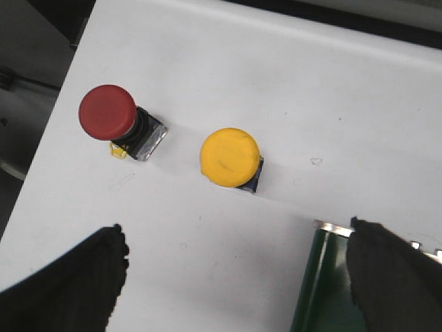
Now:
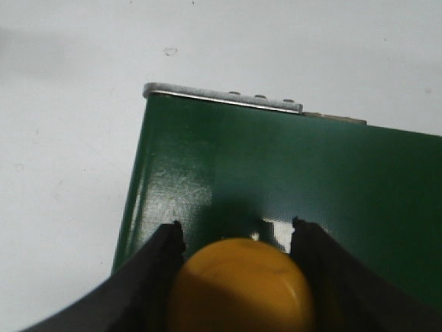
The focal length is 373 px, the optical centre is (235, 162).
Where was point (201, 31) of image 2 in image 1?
[344, 145]
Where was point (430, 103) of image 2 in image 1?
out of view
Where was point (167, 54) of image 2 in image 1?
[313, 163]
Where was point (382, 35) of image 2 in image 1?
out of view
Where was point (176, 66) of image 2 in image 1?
[320, 174]
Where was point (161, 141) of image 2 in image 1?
[328, 273]
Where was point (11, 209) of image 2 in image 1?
[174, 280]
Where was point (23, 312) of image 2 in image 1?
out of view
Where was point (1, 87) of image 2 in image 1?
[175, 176]
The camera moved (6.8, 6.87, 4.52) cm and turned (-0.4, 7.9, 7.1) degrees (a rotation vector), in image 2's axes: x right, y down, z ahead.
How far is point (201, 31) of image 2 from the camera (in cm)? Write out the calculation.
In image 1: (344, 145)
Lens distortion: small
Without the rotation = (344, 145) rotated by (0.4, -7.9, -7.1) degrees = (287, 133)
Disparity in y = 133 − 31 = 102 px
Pixels from centre = 133 − 162 = -29 px
Depth = (focal length × move down − pixels from centre × move ahead) ÷ disparity = (373 × 6.87 − (-29) × 4.52) ÷ 102 = (2562.51 − (-131.08)) ÷ 102 = 2693.59 ÷ 102 = 26.4 cm
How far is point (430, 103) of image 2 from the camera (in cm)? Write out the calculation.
In image 1: out of view, so can't triangulate
Depth by eye ≈ 26.2 cm
